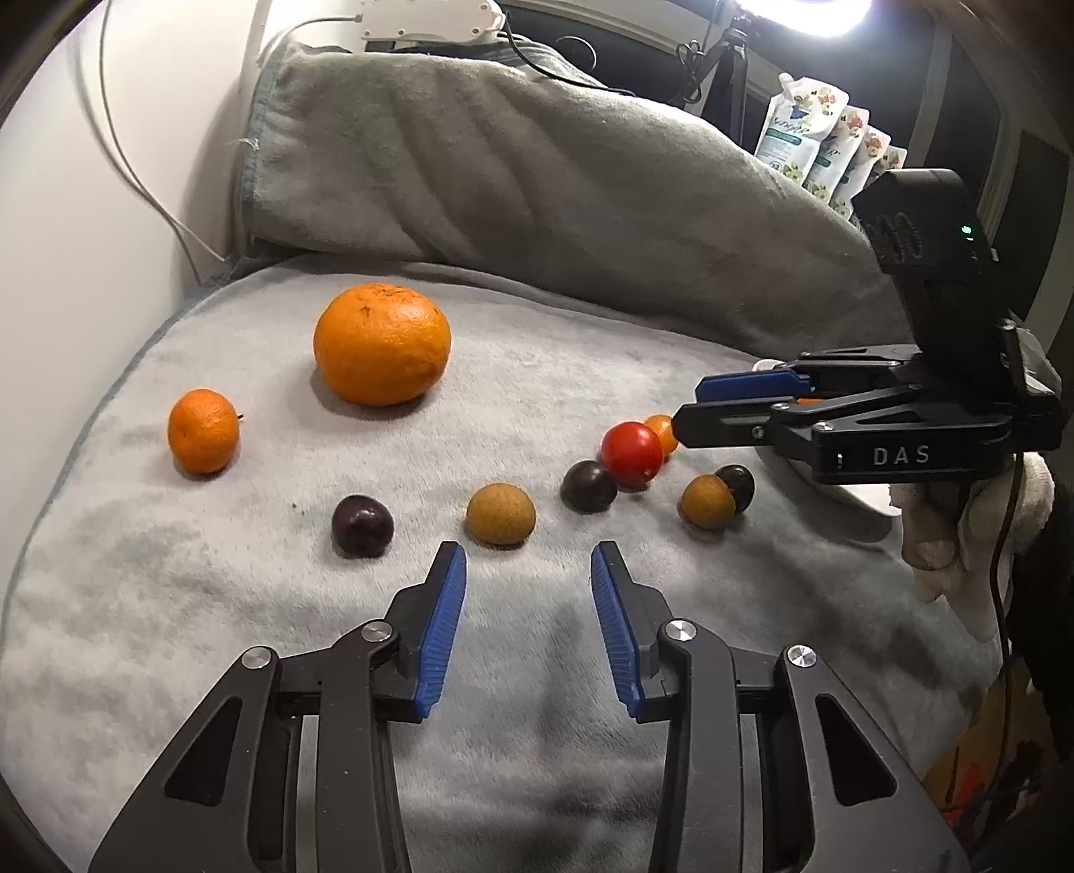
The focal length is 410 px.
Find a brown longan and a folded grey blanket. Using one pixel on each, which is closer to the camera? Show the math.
Brown longan: pixel (502, 514), depth ≈ 15.6 cm
Folded grey blanket: pixel (538, 175), depth ≈ 26.2 cm
Comparison: 15.6 < 26.2
Closer: brown longan
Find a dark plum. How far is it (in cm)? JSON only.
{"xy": [363, 526], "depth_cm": 13.7}
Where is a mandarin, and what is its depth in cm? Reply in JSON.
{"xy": [203, 432], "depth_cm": 13.4}
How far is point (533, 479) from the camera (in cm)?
19.5
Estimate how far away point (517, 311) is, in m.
0.31
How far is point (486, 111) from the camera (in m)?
0.23
